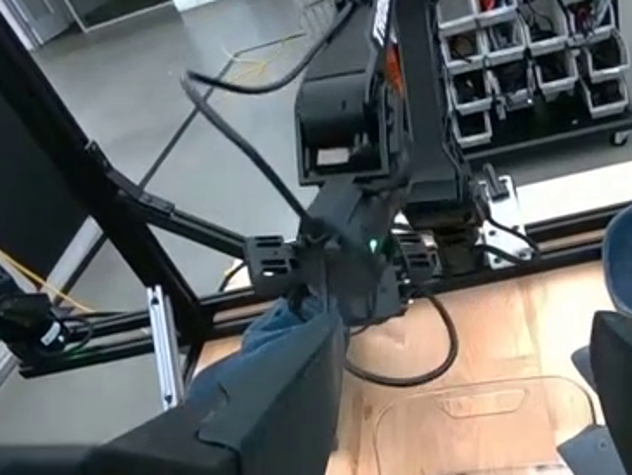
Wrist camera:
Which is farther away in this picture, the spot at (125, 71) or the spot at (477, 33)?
The spot at (125, 71).
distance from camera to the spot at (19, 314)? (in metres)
Approximately 0.79 meters.
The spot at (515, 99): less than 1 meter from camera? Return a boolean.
False
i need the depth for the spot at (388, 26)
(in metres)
Approximately 0.46 meters.
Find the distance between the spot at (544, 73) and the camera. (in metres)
Approximately 2.08 meters.
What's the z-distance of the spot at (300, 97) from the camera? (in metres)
Approximately 0.42 meters.
